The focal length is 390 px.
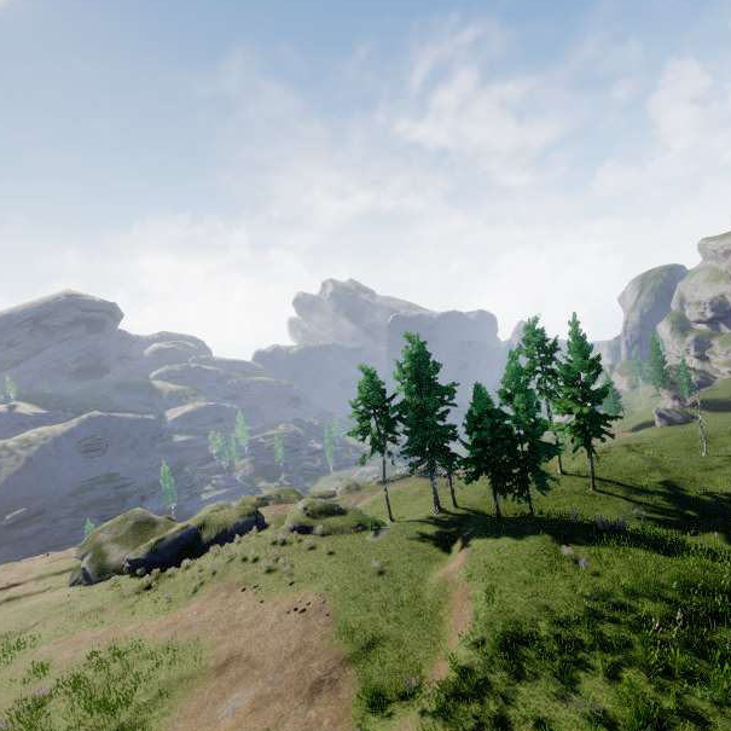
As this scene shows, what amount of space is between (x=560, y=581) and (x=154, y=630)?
23176 millimetres

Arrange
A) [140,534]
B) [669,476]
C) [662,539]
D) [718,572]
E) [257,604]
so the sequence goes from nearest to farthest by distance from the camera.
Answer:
[718,572]
[662,539]
[257,604]
[669,476]
[140,534]

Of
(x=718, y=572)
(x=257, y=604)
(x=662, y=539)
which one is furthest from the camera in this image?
(x=257, y=604)

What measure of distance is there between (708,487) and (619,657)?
21.0m

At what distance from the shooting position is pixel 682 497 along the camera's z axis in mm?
26880

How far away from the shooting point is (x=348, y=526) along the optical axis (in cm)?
2840

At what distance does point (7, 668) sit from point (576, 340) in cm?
4209

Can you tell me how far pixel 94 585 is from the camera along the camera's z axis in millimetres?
34640

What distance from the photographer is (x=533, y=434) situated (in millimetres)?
23598

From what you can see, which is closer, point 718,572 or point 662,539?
point 718,572

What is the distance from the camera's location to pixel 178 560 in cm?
3326

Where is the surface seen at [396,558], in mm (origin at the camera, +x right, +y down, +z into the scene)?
(1965, 11917, 23851)

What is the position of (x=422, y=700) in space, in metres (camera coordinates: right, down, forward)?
(2.04, 11.94, 13.88)

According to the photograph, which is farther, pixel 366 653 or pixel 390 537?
pixel 390 537

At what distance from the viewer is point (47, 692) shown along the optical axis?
20.0 metres

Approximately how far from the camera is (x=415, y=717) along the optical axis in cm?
1325

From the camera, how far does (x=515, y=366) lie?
24125 mm

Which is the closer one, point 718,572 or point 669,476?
point 718,572

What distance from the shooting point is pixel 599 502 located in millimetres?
27689

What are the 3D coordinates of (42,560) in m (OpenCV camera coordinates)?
(-42.42, 25.73, 51.91)

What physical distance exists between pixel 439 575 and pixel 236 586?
13650mm

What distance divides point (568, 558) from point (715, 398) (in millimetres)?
73569

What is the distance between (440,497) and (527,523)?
12.4 metres
